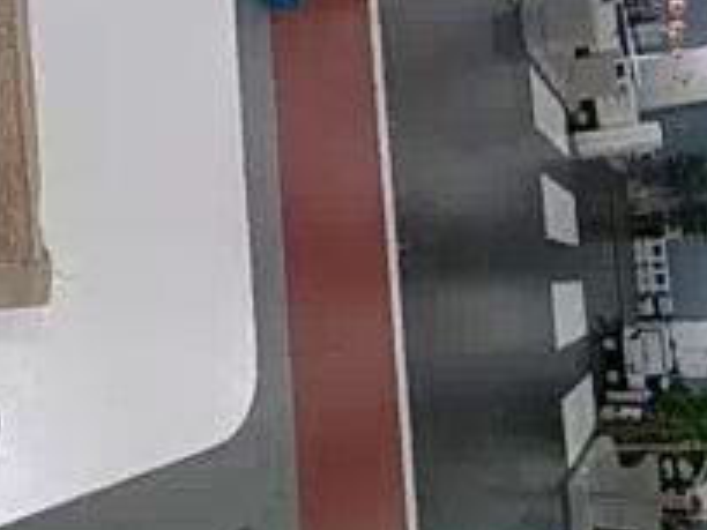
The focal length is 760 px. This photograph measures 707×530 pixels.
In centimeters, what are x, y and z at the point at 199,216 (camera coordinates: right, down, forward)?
(-7.9, -2.5, 37.9)

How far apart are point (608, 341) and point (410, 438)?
6.54 metres

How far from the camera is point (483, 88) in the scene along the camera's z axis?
189.21 inches

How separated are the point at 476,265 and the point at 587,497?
2.84 m

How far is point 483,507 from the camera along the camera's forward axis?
3.93m

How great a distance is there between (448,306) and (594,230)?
638.3 cm

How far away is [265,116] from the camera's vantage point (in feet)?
6.95

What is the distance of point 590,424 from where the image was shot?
25.329 feet

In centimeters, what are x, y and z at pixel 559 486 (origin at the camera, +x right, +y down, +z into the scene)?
(151.0, 163.2, 581.8)

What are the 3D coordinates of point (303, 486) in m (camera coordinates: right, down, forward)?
(-0.148, 0.629, 2.185)

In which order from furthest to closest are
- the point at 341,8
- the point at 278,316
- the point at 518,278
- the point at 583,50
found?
the point at 583,50, the point at 518,278, the point at 341,8, the point at 278,316

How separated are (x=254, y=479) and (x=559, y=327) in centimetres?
502.8

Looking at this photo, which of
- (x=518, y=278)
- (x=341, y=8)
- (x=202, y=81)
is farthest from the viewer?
(x=518, y=278)

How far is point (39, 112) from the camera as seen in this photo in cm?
28.5

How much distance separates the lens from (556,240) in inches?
267.42

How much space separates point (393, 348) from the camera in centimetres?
294.7

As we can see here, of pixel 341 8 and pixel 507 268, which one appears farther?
pixel 507 268

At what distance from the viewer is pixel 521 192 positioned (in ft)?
18.32

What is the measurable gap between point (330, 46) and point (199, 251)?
2372 mm

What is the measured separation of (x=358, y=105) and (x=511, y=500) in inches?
106.60

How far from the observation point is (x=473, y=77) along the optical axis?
4570 millimetres

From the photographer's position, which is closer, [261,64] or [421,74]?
[261,64]

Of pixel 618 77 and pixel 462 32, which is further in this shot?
pixel 618 77
